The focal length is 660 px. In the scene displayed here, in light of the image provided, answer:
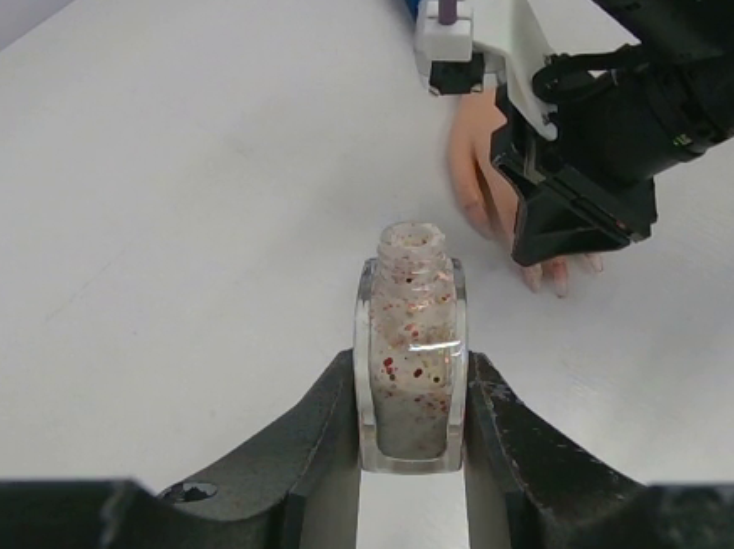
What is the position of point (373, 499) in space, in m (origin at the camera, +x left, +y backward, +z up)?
(-0.004, -0.380, -0.131)

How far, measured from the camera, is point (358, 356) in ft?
0.404

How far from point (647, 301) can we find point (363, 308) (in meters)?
0.355

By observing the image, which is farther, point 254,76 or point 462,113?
point 254,76

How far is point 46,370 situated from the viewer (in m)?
0.442

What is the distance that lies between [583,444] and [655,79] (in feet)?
0.705

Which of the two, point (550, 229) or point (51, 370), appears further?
point (51, 370)

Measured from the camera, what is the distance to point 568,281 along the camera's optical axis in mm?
437

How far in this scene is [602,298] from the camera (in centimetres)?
43.0

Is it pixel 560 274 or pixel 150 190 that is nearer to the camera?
pixel 560 274

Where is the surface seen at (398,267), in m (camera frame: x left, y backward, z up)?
(-0.006, -0.121, 0.001)

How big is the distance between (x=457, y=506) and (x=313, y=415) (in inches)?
11.65

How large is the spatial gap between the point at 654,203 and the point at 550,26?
290 mm

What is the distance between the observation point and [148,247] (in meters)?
0.483

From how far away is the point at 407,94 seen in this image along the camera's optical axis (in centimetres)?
53.5

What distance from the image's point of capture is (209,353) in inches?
17.18

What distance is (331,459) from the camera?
9.0 centimetres

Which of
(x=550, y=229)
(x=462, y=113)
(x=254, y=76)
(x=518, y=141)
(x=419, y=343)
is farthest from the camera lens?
(x=254, y=76)

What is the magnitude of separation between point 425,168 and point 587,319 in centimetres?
16.5

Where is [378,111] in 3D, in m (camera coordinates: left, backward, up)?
(-0.010, -0.528, 0.129)

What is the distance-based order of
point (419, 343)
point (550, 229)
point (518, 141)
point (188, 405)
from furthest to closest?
1. point (188, 405)
2. point (550, 229)
3. point (518, 141)
4. point (419, 343)

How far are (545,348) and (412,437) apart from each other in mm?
310

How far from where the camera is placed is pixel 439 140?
1.666 ft
